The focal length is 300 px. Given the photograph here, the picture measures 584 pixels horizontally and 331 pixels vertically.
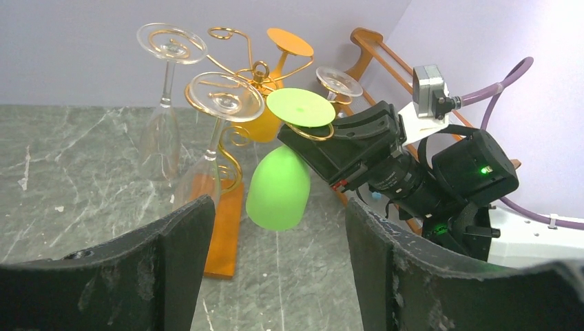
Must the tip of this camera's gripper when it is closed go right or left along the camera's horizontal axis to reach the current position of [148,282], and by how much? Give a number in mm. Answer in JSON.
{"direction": "left", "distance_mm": 33}

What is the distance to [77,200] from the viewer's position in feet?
1.66

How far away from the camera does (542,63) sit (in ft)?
1.96

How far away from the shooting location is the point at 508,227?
13.03 inches

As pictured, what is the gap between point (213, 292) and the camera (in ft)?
1.60

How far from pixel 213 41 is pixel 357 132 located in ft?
1.67

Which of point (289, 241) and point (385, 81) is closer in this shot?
point (289, 241)

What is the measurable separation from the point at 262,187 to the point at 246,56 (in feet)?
1.60

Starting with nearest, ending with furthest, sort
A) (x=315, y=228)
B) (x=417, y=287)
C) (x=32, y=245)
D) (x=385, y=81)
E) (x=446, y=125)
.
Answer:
(x=417, y=287), (x=446, y=125), (x=32, y=245), (x=315, y=228), (x=385, y=81)

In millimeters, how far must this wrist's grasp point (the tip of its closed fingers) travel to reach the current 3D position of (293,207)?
226

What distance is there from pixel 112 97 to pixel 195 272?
691 mm

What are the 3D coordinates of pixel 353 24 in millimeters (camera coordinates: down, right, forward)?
(-387, 169, 801)

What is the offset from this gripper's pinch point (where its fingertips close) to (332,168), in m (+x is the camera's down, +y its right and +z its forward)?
(-0.016, 0.054, 0.191)

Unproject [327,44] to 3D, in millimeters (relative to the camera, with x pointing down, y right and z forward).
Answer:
(-338, 100, 816)

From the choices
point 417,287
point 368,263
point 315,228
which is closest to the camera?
point 417,287

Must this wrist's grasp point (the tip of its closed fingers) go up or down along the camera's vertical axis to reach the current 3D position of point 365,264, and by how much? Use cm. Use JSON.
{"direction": "down", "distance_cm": 1.8}

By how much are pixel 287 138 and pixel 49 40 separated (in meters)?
0.53

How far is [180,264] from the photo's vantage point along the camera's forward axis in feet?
0.34

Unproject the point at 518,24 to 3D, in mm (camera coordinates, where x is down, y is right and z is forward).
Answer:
(-303, 482, 623)

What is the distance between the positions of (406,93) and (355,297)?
0.58m

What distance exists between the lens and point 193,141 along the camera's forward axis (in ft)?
2.31

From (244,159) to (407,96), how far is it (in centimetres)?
50.0

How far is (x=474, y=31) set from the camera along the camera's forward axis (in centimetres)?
69.4

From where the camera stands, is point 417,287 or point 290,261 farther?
point 290,261

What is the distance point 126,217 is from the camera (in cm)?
51.8

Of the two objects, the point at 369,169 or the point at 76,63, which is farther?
the point at 76,63

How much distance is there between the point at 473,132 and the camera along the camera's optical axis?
1.024 feet
